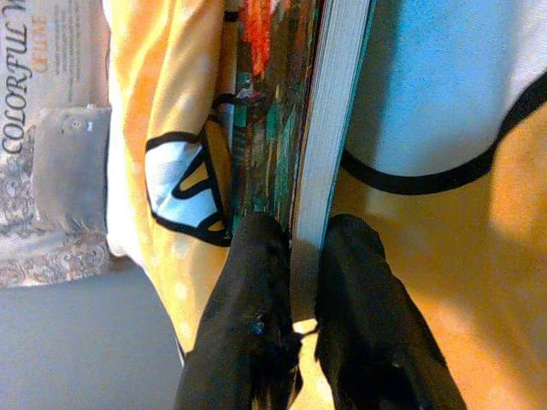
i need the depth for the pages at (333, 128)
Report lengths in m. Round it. 0.07 m or so.
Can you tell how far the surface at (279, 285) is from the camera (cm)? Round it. 7 cm from the camera.
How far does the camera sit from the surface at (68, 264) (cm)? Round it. It's 99 cm away.
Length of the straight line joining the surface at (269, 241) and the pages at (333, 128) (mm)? Roughly 28 mm.
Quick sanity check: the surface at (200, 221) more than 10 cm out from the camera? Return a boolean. True
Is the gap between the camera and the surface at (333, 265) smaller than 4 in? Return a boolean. True
